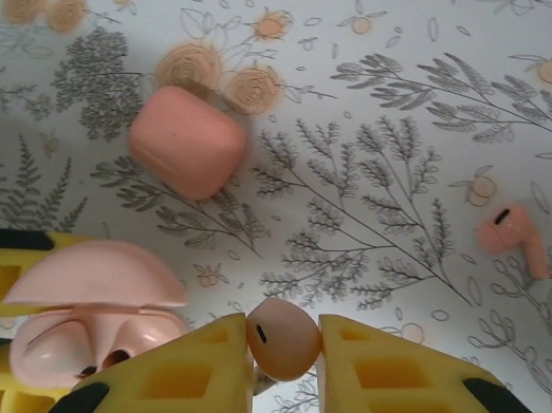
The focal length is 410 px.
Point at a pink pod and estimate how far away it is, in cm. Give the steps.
Position in the image: (181, 136)
Endpoints: (160, 178), (212, 106)
Span in the image = √((212 − 160)² + (178 − 106)²) = 89 px
Real span ≈ 4.3 cm
Depth = focal length × real span / span in the image = 410 × 4.3 / 89 = 19.8 cm
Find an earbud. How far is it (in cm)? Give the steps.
Position in the image: (283, 336)
Endpoints: (253, 311), (309, 368)
Span in the image = √((309 − 253)² + (368 − 311)²) = 80 px
Real span ≈ 1.6 cm
Depth = focal length × real span / span in the image = 410 × 1.6 / 80 = 8.2 cm
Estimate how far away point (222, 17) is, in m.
0.23
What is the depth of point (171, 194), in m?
0.21
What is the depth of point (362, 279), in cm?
18.1
